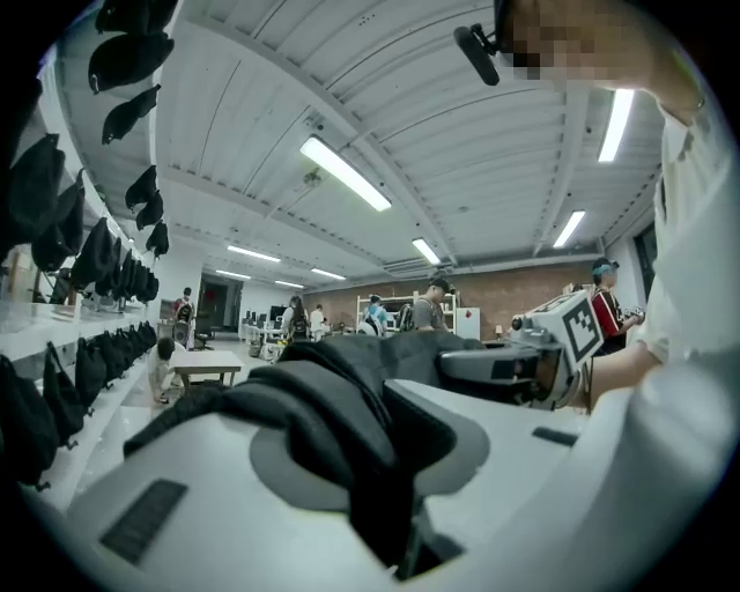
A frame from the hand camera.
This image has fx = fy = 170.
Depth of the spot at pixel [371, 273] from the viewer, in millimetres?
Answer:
Estimated at 4838 mm.
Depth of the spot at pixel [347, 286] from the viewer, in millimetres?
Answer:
Estimated at 5191 mm.
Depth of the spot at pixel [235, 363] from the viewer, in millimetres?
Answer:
Estimated at 1391 mm.
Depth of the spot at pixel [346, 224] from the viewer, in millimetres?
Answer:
Estimated at 3019 mm.
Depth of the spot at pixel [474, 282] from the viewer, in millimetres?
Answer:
Estimated at 3928 mm.
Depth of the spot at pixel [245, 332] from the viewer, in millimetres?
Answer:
Estimated at 4610 mm.
